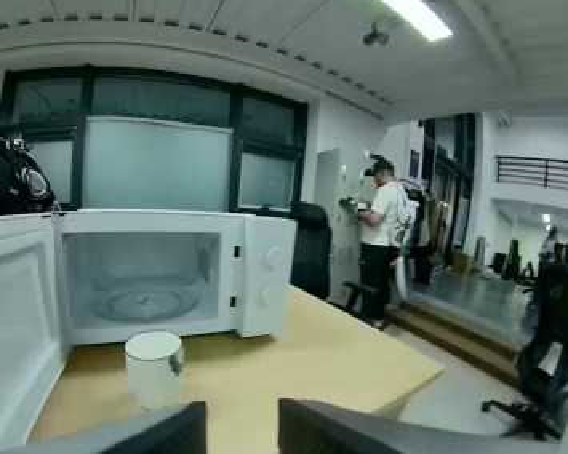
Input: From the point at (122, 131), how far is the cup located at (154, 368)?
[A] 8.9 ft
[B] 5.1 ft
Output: A
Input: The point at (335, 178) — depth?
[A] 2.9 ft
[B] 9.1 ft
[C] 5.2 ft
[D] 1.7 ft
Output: B
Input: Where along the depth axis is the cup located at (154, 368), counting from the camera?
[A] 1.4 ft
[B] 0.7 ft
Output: B
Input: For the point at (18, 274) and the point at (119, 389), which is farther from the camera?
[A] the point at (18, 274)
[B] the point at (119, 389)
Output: B
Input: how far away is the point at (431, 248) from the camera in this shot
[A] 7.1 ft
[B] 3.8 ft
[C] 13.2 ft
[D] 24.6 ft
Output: C
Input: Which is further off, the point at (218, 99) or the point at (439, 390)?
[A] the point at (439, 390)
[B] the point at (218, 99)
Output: B
